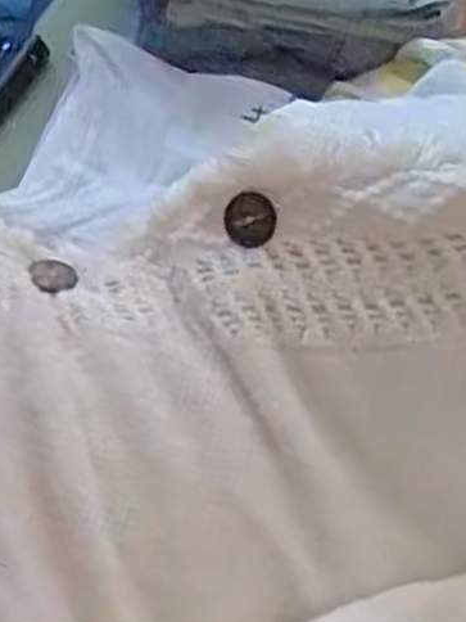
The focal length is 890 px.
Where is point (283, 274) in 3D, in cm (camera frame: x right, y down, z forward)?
(2.6, -1.9, 46.9)

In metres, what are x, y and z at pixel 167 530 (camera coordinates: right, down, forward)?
(-0.031, 0.102, 0.428)

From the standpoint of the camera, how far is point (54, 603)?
0.391 meters

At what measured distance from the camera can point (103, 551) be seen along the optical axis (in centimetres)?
41.2

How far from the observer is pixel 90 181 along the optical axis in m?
0.712

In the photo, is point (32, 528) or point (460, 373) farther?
point (460, 373)

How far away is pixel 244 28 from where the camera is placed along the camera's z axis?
740 mm

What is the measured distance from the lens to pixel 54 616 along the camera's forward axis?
388 millimetres

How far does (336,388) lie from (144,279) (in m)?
0.128

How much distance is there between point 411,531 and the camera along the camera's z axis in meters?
0.470

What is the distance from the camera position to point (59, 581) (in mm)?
397

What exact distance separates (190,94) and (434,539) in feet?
1.380

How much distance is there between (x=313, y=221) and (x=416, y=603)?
192 mm

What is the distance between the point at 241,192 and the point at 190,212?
0.037 metres

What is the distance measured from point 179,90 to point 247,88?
58mm

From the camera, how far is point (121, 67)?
2.465 ft

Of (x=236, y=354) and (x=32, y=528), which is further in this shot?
(x=236, y=354)

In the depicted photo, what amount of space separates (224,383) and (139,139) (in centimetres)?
33.2

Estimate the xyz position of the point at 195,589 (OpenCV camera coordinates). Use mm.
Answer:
(-18, 127, 423)

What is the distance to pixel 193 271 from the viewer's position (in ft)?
1.575
